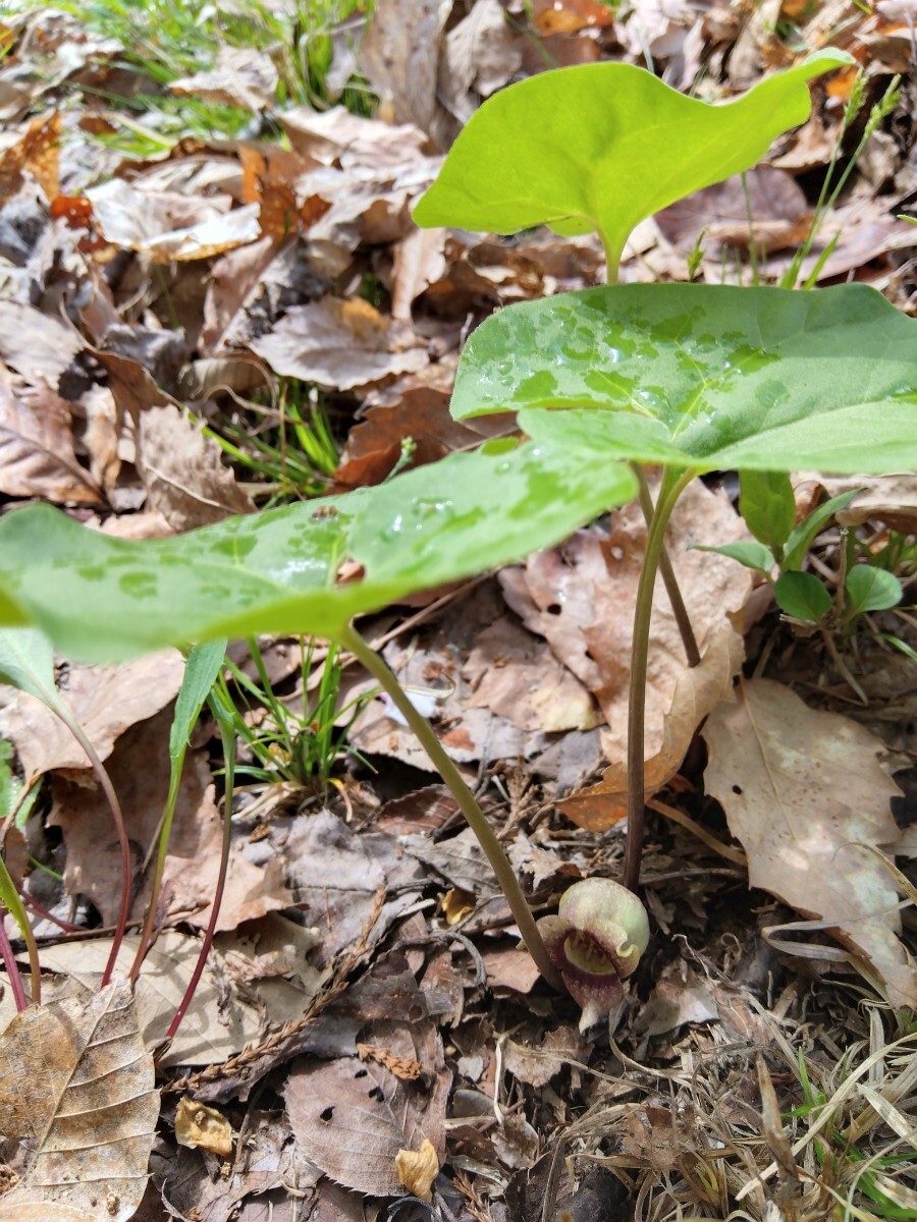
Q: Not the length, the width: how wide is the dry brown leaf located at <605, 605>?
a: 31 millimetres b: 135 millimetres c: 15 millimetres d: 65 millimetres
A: d
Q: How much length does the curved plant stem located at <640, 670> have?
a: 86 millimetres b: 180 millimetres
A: a
